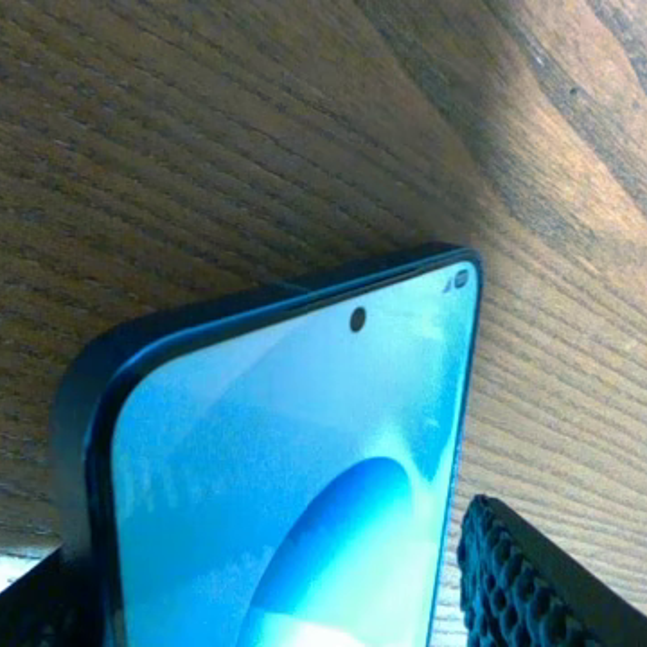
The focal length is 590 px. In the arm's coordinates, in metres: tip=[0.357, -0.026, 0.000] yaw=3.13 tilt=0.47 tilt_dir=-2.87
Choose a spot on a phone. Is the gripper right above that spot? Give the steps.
Phone: pixel (257, 412)
Spot straight below the gripper: (306, 530)
Offset right in the picture ~ -0.010 m
Offset up in the picture ~ 0.028 m
Picture right, in the arm's axes = (cos(yaw), sin(yaw)) = (cos(3.13), sin(3.13)) = (-1.000, 0.012)
Picture up, in the arm's axes = (-sin(yaw), cos(yaw)) = (-0.012, -1.000)
Move = offset right * picture right + offset up * picture up = -0.010 * (-1.000, 0.012) + 0.028 * (-0.012, -1.000) = (0.010, -0.028) m
New position = tip + move = (0.357, -0.026) + (0.010, -0.028) = (0.367, -0.054) m
Length of the move = sqrt(0.010**2 + (-0.028)**2) = 0.030 m
Lined up (within 0.02 m)? 0.030 >= 0.02, so no
